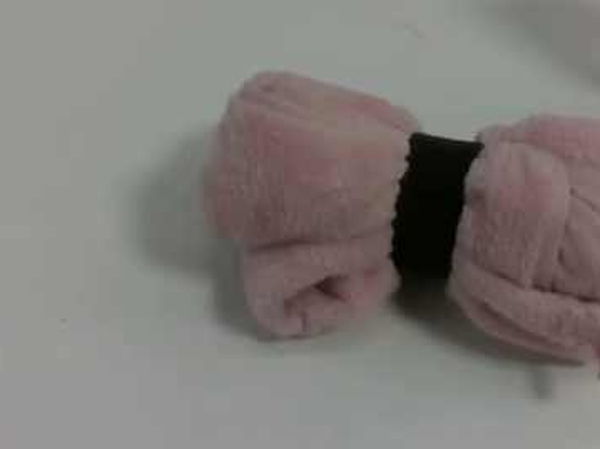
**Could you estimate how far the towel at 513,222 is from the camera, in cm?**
39.8

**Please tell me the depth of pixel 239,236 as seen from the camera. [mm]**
436

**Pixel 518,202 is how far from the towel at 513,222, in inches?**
0.3

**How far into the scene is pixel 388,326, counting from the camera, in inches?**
18.2

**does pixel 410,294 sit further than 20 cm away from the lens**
Yes

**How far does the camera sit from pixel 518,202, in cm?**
39.8

